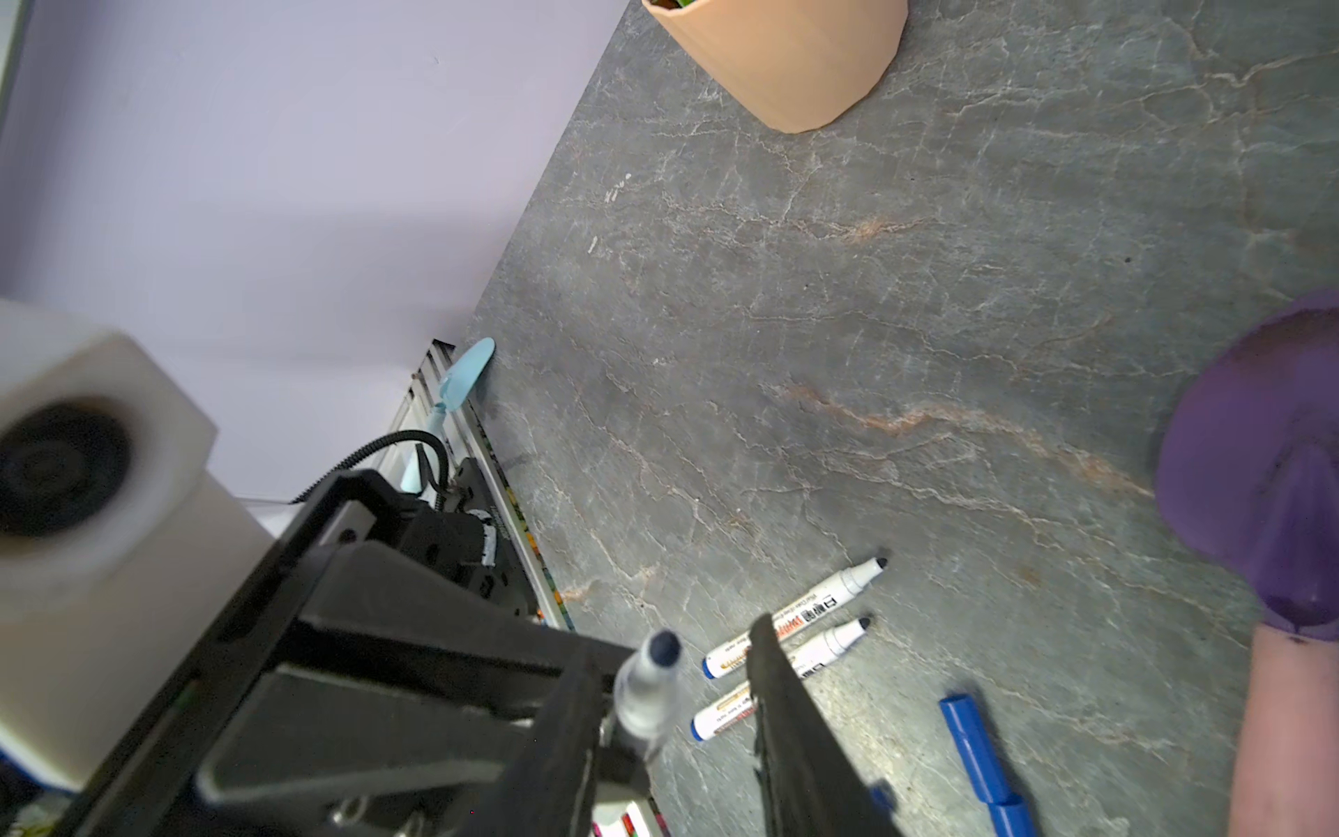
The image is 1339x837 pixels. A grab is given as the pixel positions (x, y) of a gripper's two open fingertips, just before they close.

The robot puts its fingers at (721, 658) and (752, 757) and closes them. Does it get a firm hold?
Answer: No

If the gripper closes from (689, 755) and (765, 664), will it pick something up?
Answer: Yes

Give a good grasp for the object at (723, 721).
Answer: [[689, 672], [766, 757]]

